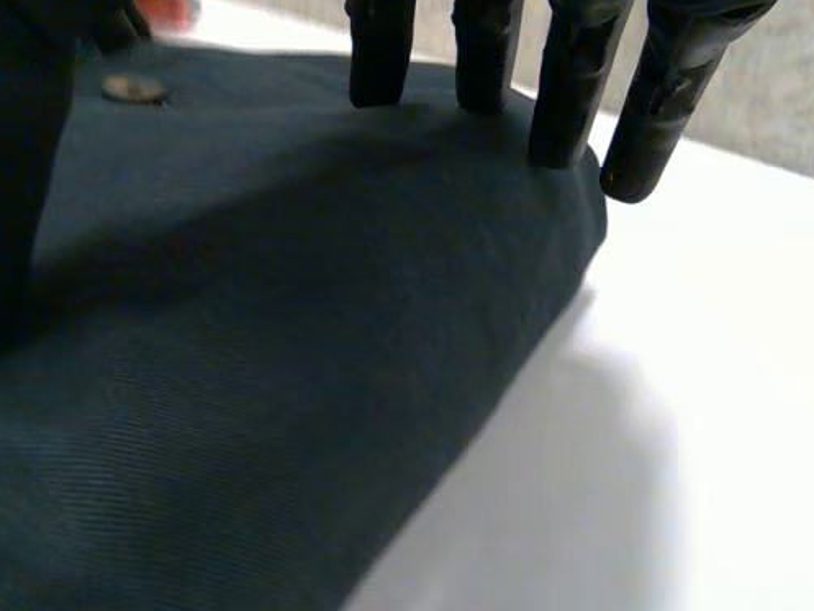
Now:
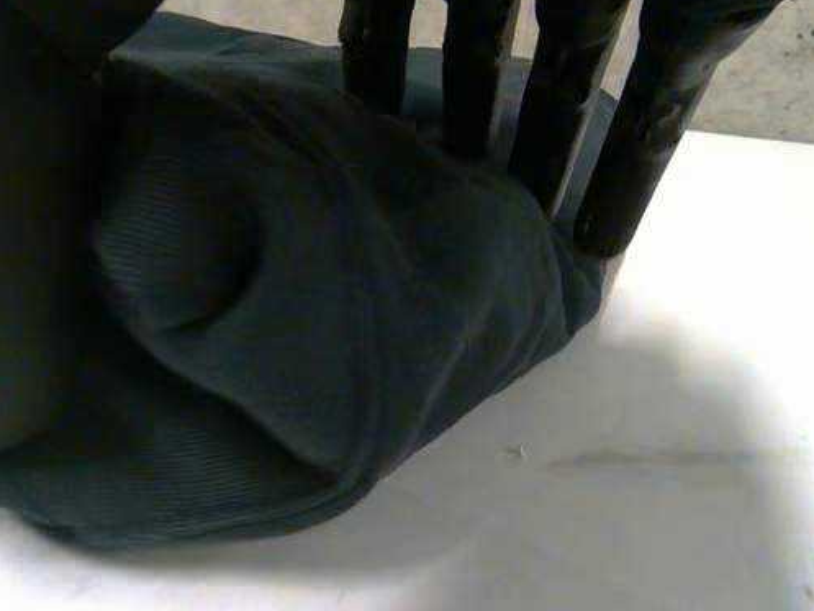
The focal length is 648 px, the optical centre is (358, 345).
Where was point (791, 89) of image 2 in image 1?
out of view
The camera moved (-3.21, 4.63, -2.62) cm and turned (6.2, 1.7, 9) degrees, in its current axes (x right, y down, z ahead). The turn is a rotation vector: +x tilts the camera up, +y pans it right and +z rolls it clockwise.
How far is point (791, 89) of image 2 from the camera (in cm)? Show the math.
Same point in image 1: out of view, so can't triangulate
Estimated depth ≈ 49.4 cm
